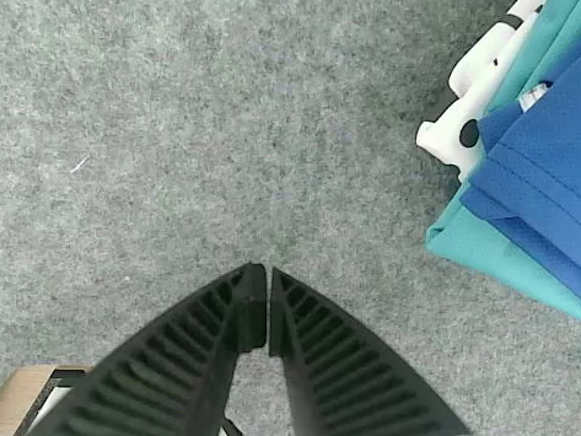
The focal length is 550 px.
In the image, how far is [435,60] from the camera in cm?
23.0

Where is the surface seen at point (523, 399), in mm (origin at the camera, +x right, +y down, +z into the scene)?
(117, 91, 282)

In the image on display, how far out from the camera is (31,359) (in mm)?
255

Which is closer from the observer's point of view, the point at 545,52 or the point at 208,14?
the point at 545,52

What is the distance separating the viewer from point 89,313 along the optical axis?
25.1 centimetres

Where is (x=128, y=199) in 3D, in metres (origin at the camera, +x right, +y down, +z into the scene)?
(-0.069, -0.008, 0.238)

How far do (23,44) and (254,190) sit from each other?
10.8 cm

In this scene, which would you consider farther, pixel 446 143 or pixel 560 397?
pixel 560 397

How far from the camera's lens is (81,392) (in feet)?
0.291

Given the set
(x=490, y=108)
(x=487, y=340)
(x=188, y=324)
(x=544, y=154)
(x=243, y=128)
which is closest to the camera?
(x=188, y=324)

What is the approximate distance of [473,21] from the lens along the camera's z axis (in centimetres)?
22.7

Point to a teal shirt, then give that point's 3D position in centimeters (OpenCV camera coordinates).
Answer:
(487, 238), at (7.4, 0.8, 20.8)

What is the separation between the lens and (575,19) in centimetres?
18.3

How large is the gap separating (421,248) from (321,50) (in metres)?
0.100

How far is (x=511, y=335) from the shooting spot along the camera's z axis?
10.67 inches

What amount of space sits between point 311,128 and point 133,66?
0.252ft

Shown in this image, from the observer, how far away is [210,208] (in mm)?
242

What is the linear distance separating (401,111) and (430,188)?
1.49 inches
